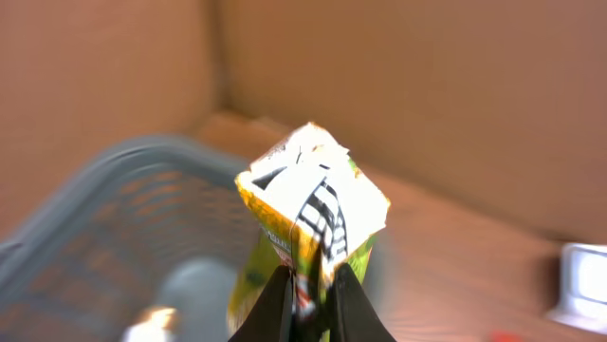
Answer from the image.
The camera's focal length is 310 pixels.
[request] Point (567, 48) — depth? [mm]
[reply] Looks like 391 mm.
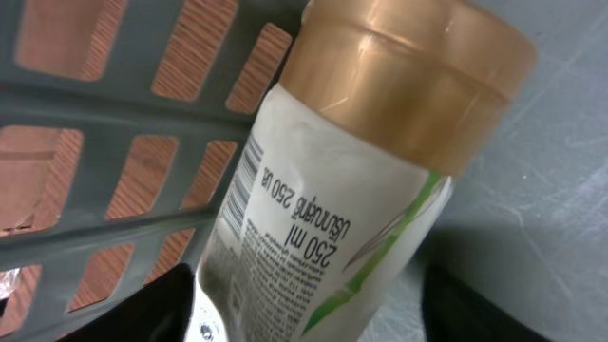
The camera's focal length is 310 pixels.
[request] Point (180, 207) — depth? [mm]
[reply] Looks like 99 mm.
